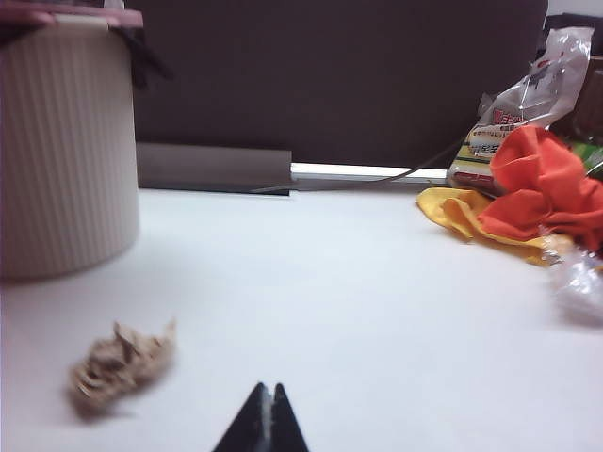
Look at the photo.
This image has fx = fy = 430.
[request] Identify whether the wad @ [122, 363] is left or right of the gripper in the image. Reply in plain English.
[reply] To line up with the wad @ [122, 363], the gripper must shift left.
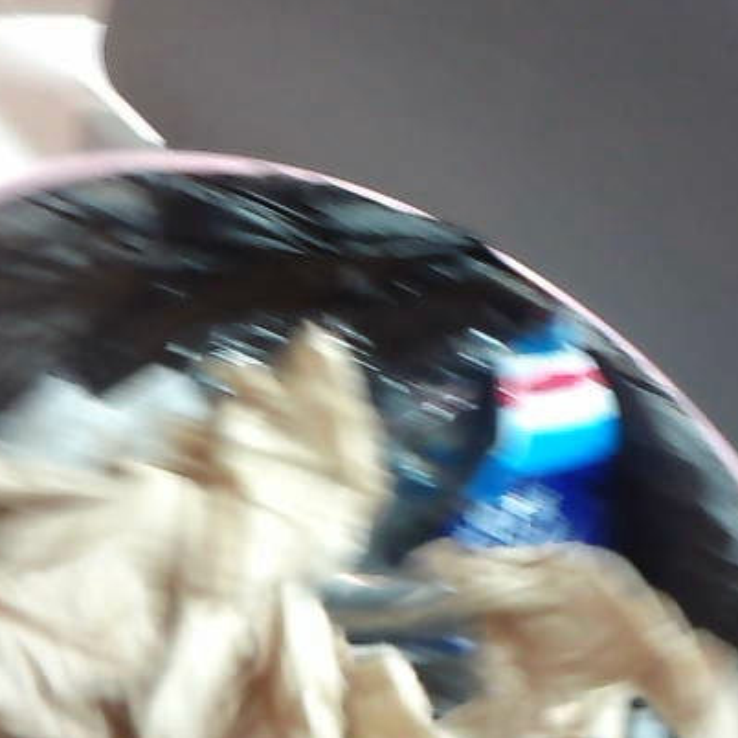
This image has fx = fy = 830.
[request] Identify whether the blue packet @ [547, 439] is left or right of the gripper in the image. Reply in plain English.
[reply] To line up with the blue packet @ [547, 439], the gripper must shift right.
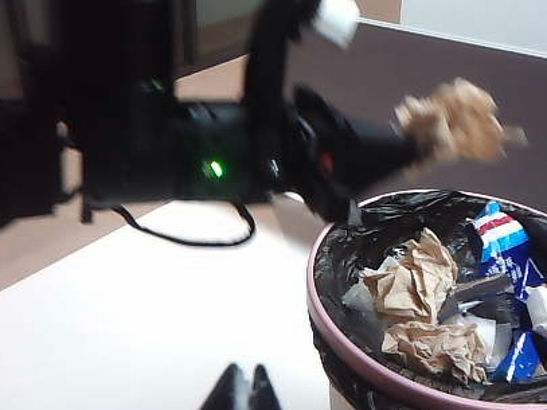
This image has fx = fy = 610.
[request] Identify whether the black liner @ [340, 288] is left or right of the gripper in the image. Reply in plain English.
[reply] To line up with the black liner @ [340, 288], the gripper must shift right.
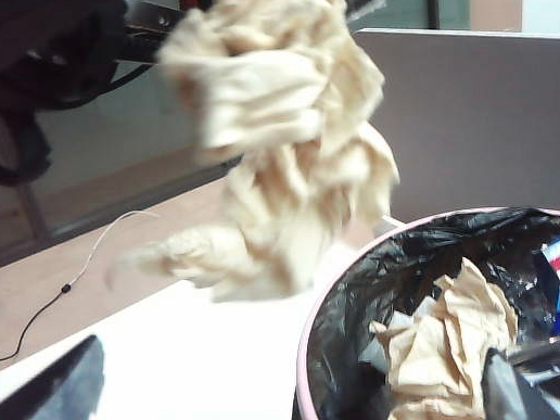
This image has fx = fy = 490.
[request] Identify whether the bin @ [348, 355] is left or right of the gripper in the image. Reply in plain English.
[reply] To line up with the bin @ [348, 355], the gripper must shift right.
